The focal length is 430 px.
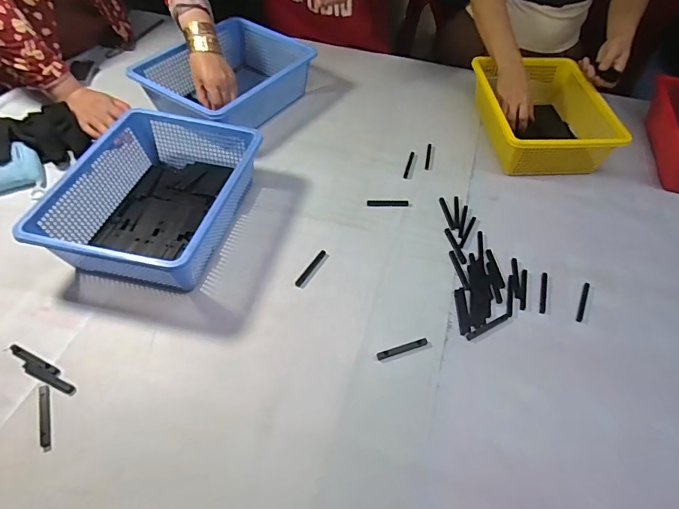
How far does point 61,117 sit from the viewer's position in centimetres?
87.5

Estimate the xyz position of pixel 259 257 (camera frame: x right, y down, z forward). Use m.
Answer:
(-0.127, 0.005, 0.713)

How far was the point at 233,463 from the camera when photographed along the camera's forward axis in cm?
51.6

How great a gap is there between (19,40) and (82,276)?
489 mm

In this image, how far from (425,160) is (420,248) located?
0.758ft

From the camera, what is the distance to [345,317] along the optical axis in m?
0.645

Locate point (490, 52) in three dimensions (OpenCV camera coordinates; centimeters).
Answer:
(32.4, -43.1, 89.7)

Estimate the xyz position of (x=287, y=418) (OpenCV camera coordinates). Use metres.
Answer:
(-0.065, 0.208, 0.556)

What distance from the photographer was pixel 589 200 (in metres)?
0.830

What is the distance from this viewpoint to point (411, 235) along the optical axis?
2.436 feet

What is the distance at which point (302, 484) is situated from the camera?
509 mm

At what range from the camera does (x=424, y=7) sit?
5.540 ft

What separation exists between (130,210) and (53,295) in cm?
17.1

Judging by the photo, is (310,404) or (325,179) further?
(325,179)

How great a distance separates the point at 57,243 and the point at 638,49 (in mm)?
1439

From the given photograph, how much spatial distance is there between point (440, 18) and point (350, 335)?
59.49 inches

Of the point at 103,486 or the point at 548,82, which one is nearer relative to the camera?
the point at 103,486

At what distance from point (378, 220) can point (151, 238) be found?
0.371 m

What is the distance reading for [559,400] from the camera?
566 millimetres

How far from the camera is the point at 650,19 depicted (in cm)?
111.1

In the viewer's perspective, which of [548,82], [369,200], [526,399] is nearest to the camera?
[526,399]

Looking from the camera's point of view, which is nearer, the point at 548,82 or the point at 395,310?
the point at 395,310

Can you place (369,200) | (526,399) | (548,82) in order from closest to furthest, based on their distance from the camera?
1. (526,399)
2. (369,200)
3. (548,82)
